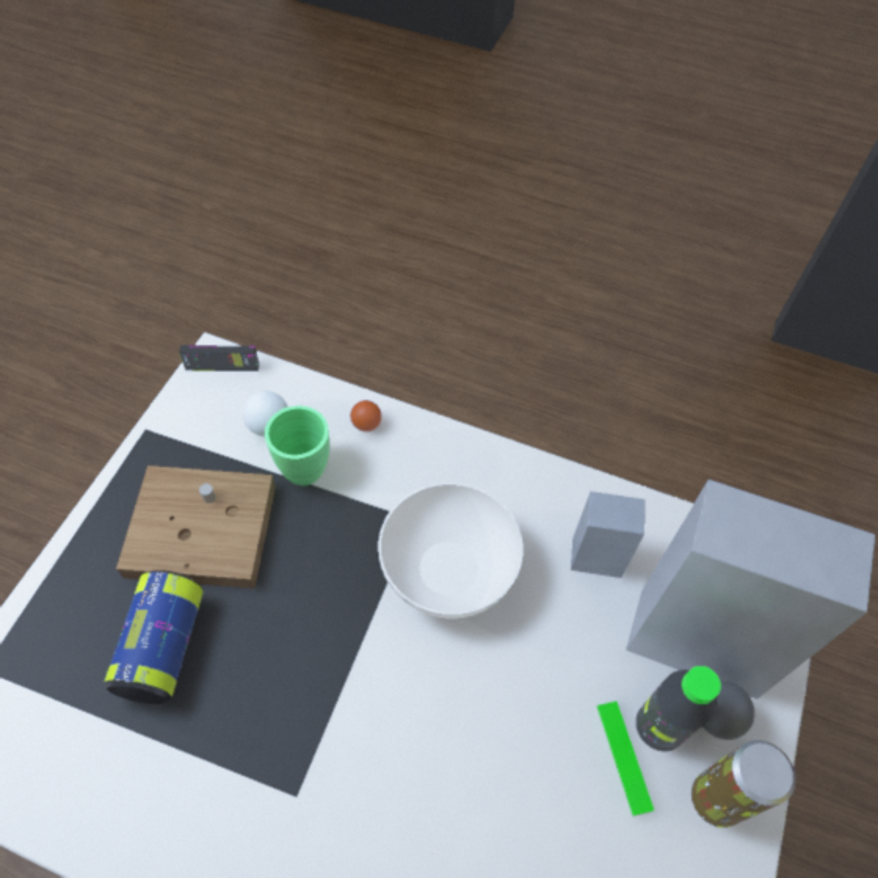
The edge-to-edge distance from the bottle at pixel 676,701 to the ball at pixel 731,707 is 0.6 cm.
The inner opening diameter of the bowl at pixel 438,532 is 15.1 cm.
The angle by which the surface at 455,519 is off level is 42°.
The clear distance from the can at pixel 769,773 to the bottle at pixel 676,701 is 3.1 cm.
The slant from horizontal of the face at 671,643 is 90°.
